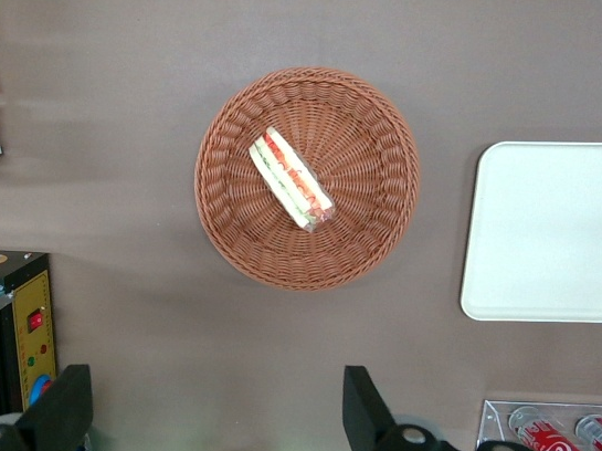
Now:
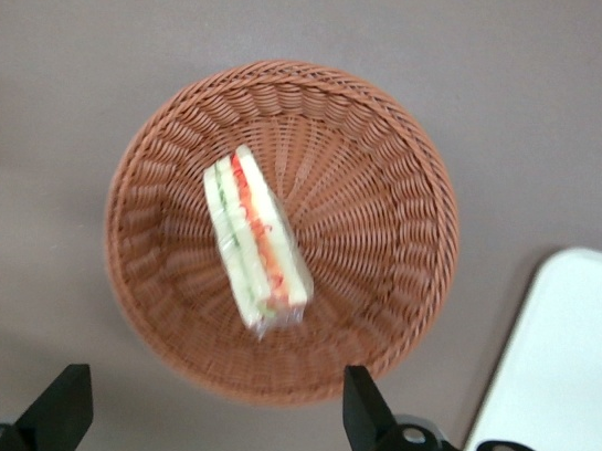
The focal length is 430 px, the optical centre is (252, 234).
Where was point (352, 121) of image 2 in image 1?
[334, 95]
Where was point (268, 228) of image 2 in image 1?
[299, 171]
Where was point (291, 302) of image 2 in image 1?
[323, 208]
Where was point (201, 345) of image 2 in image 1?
[270, 263]
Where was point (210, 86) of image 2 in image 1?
[243, 96]
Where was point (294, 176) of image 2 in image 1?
[305, 138]
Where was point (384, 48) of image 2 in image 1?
[344, 42]
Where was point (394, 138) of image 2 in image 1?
[363, 100]
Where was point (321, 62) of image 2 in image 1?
[306, 62]
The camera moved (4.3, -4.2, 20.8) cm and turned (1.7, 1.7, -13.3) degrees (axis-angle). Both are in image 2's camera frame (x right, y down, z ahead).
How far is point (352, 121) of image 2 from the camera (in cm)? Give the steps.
Match in image 1: (334, 95)
Lens distortion: small
Corrected for the turn = (334, 95) rotated by (-1.7, -1.7, 13.3) degrees = (348, 130)
Parallax in y = 130 - 121 = 9 px, too small to triangulate
Estimated depth ≈ 35.3 cm
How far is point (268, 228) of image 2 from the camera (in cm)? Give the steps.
Match in image 1: (299, 171)
Lens distortion: small
Corrected for the turn = (299, 171) rotated by (-1.7, -1.7, 13.3) degrees = (298, 195)
Parallax in y = 195 - 228 = -33 px
Pixels from centre = 195 - 234 = -39 px
Depth = (focal length · move down - pixels from centre · move ahead) / parallax = (430 · (-4.2) - (-39) · 20.8) / (-33) = (-1806 - (-811.2)) / (-33) = -994.8 / (-33) = 30.1 cm
